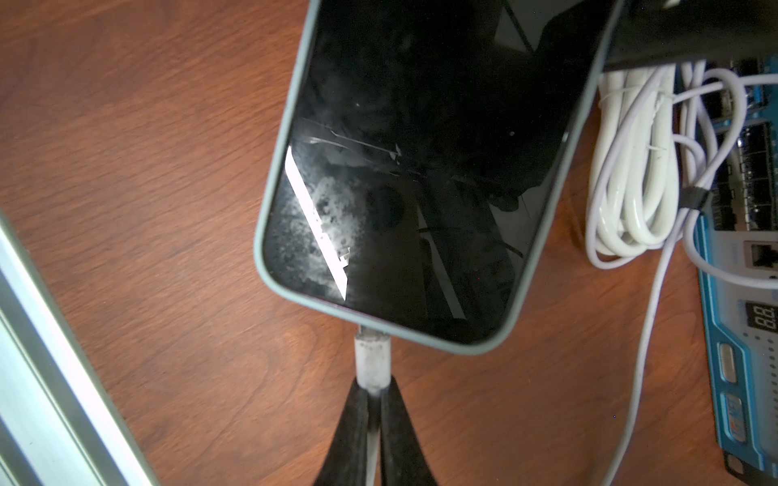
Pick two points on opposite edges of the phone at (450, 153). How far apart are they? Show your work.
True span ≈ 7.6 cm
Edges: (286, 106), (561, 185)
Span in pixels = √((561 − 286)² + (185 − 106)²) = 286 px
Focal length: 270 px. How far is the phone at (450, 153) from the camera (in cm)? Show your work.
Depth = focal length × true span / span in pixels = 270 × 7.6 / 286 = 7.2 cm
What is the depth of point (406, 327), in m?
0.07
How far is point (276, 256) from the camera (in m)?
0.08
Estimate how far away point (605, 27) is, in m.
0.07
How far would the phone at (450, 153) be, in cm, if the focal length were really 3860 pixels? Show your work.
Depth = focal length × true span / span in pixels = 3860 × 7.6 / 286 = 102.6 cm
